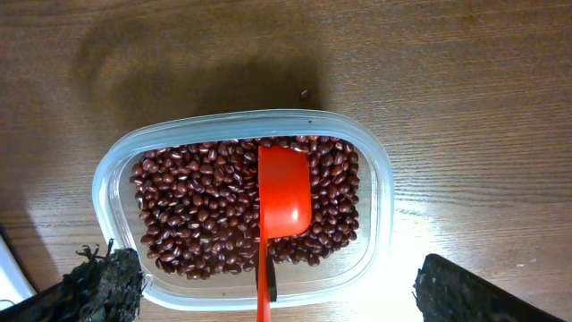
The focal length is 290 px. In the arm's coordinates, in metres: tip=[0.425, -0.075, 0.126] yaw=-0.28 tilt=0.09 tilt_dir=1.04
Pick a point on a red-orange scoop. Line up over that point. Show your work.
Red-orange scoop: pixel (282, 162)
Spot straight below the gripper: (281, 183)
Gap right in the image ≈ 0.002 m
Gap up in the image ≈ 0.009 m
Image right, in the arm's axes = (cos(yaw), sin(yaw)) = (cos(-0.28), sin(-0.28)) = (0.961, -0.276)
Image up, in the arm's axes = (-sin(yaw), cos(yaw)) = (0.276, 0.961)
Move = gap right × image right + gap up × image up = 0.002 × (0.961, -0.276) + 0.009 × (0.276, 0.961) = (0.004, 0.008) m
New position = tip + move = (0.425, -0.075) + (0.004, 0.008) = (0.429, -0.067) m
Length of the move = √(0.004² + 0.008²) = 0.009 m
Lined up before moving (within 0.02 m)? 0.009 < 0.02, so yes
